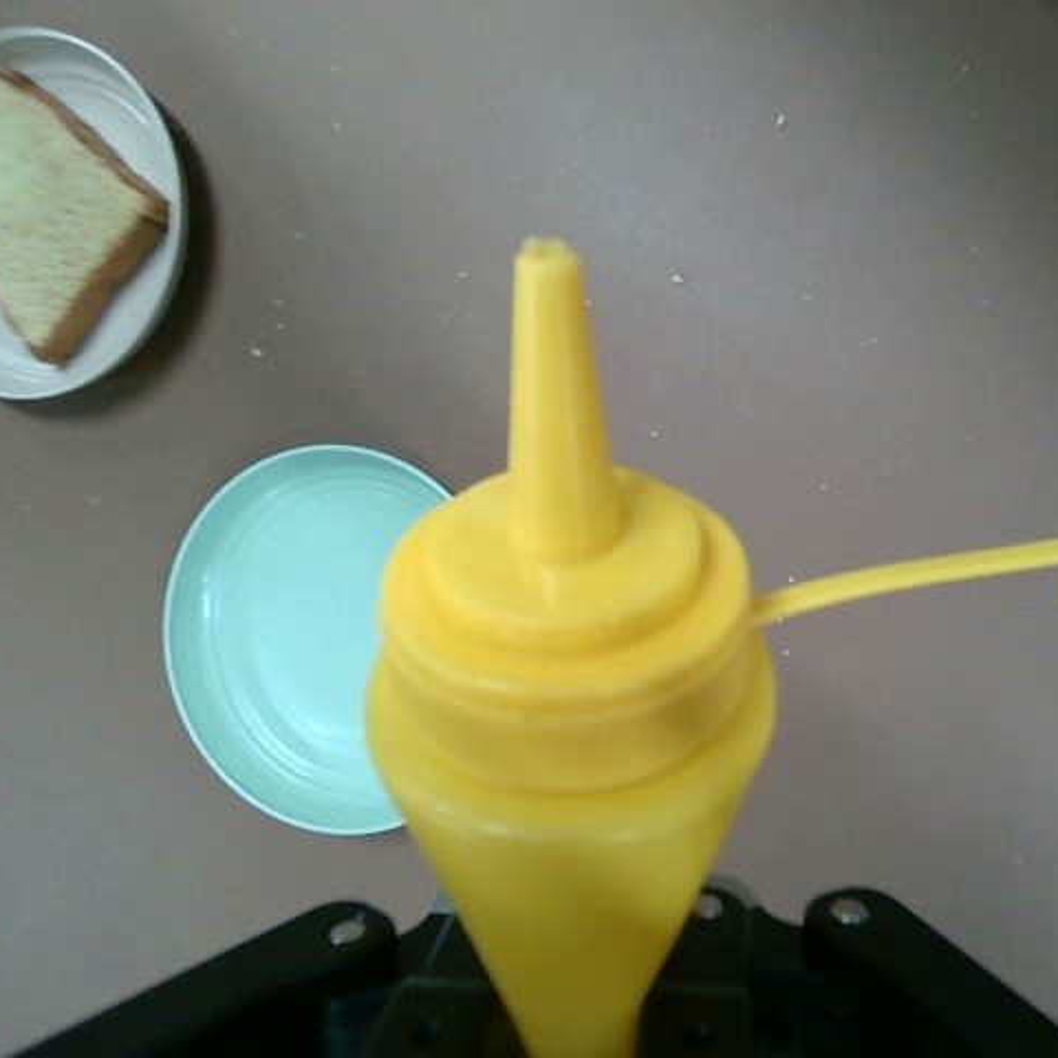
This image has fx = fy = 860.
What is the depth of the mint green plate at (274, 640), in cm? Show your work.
True size ≈ 19.4 cm
Edges: (267, 814), (319, 446)
Size in the image = sqrt((319 - 267)^2 + (814 - 446)^2) = 372 px
Distance from the camera = focal length * true size / size in the image = 860 * 19.4 / 372 = 44.8 cm
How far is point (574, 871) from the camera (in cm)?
9.2
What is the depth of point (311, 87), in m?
0.452
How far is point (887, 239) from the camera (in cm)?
39.5
